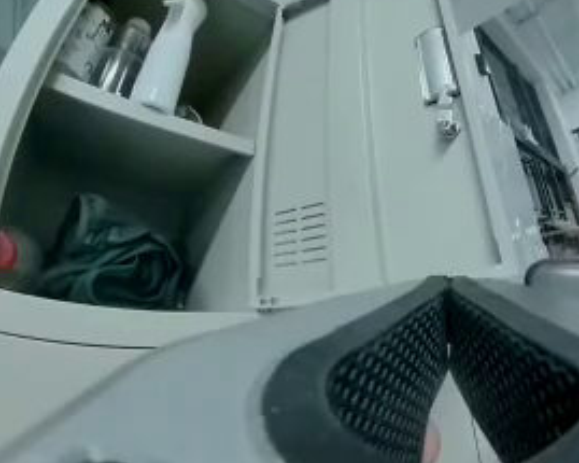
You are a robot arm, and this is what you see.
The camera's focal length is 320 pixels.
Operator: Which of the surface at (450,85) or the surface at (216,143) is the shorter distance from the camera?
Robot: The surface at (450,85) is closest.
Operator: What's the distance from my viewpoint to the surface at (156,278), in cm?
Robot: Roughly 59.4cm from the viewpoint.
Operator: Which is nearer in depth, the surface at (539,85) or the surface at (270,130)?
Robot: The surface at (270,130) is in front.
